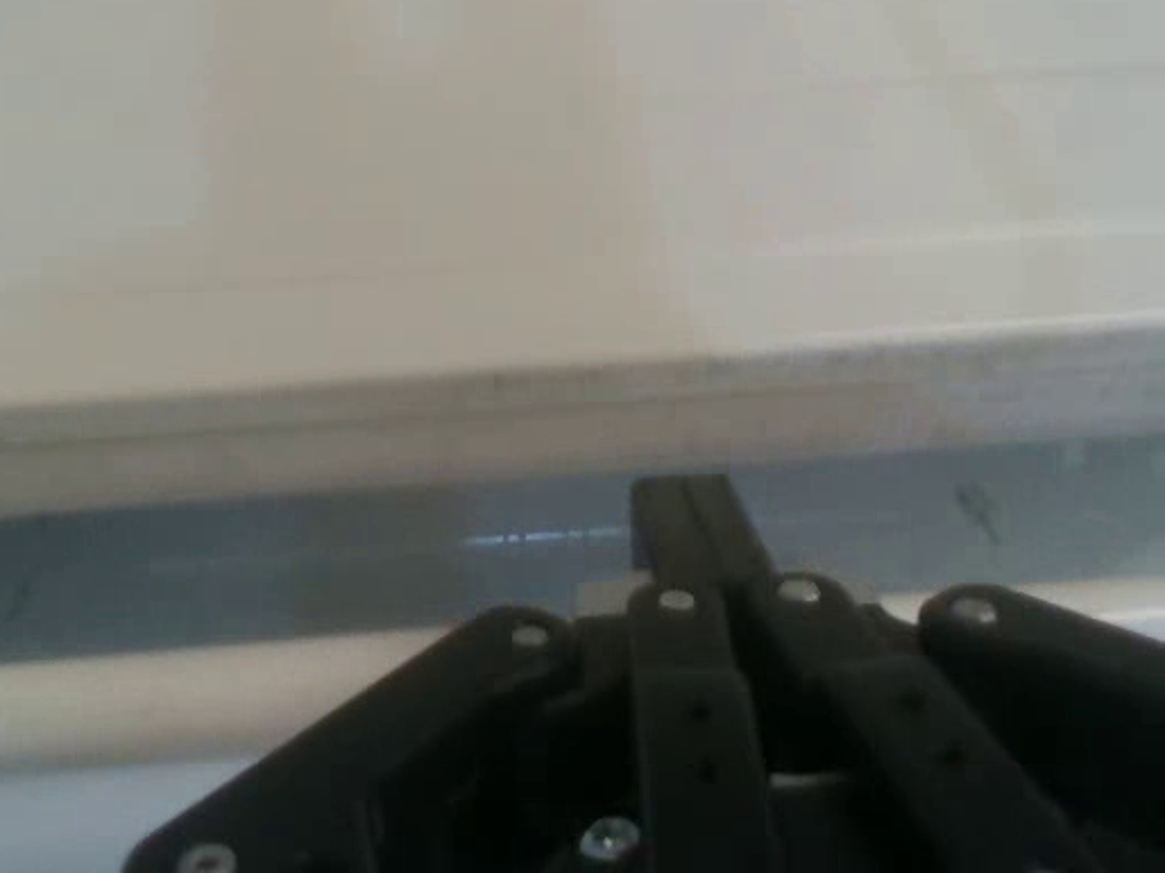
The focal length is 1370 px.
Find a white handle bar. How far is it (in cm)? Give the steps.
Pixel: (55, 713)
Edge pixels: (73, 662), (82, 766)
Size in pixels = √((82 - 73)² + (766 - 662)²) = 104 px
Actual size ≈ 1.7 cm
Depth = focal length · actual size / size in pixels = 1370 · 1.7 / 104 = 22.4 cm
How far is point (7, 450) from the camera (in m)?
0.244
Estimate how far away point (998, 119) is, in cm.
26.6
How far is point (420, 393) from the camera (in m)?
0.241
